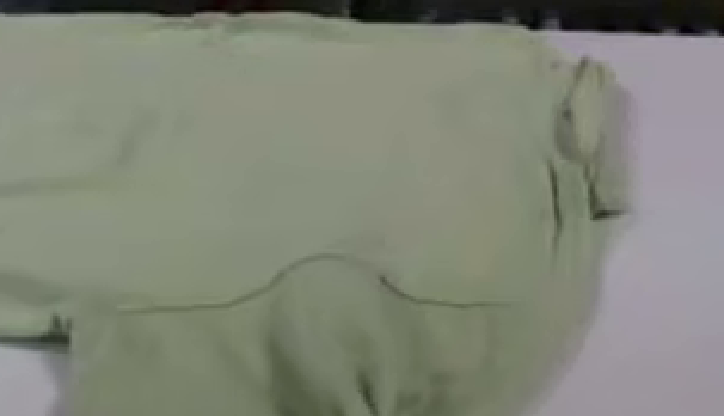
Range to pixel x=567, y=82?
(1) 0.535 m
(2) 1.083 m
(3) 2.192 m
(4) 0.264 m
1
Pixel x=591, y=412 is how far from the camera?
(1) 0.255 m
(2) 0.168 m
1
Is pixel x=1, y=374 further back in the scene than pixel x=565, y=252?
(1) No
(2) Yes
1
